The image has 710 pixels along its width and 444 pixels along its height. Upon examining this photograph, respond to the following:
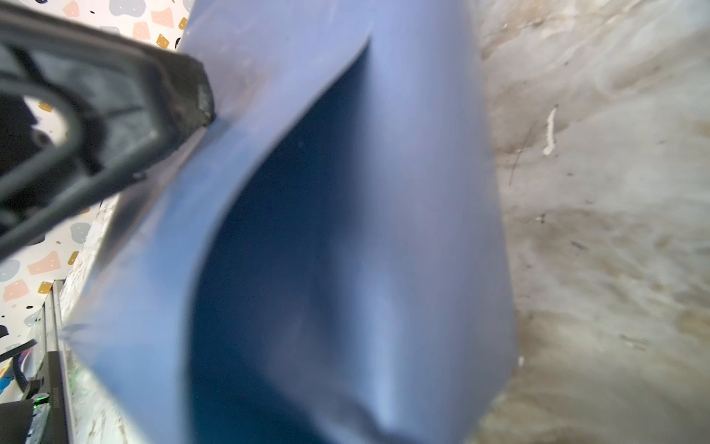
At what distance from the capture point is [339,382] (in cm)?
7.5

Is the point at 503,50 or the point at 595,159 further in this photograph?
the point at 503,50

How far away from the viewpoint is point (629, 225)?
0.075m

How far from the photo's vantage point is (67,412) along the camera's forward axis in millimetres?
260

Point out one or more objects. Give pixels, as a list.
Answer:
- paper (422, 192)

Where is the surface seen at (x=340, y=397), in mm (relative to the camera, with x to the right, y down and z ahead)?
(-3, 49, 73)

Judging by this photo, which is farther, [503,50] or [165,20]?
[165,20]

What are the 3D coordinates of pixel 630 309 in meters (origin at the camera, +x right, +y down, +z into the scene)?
(0.079, 0.024, 0.070)

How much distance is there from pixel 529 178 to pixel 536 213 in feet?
0.043

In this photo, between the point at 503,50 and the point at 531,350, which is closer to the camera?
the point at 531,350

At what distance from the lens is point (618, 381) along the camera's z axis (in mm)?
67

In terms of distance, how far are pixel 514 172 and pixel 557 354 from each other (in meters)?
0.059

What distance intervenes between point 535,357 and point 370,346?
5.2 centimetres

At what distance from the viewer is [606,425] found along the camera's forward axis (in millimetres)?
66

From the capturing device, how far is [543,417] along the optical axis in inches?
2.86

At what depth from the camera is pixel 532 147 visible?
0.095 m

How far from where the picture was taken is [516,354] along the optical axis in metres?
0.080

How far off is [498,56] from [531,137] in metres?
0.043
